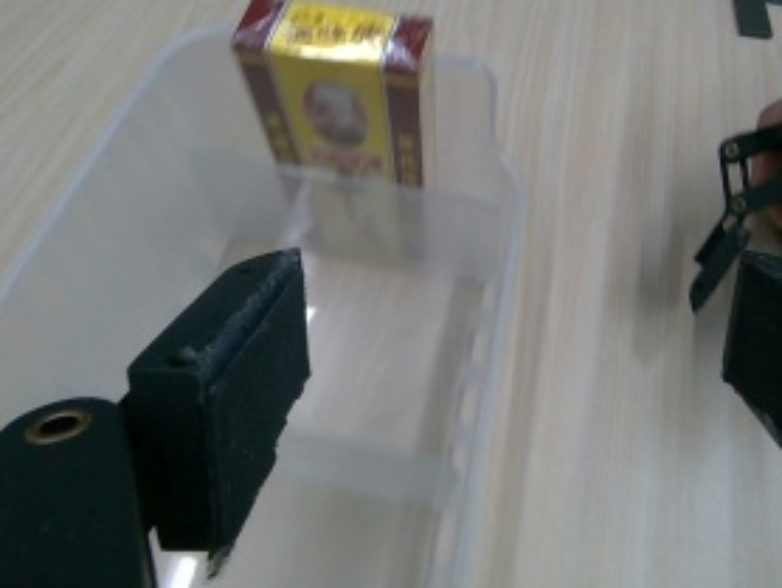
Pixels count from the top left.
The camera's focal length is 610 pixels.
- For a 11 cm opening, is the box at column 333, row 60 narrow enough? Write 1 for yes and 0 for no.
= 1
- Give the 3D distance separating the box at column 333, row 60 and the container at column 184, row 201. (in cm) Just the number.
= 10.8
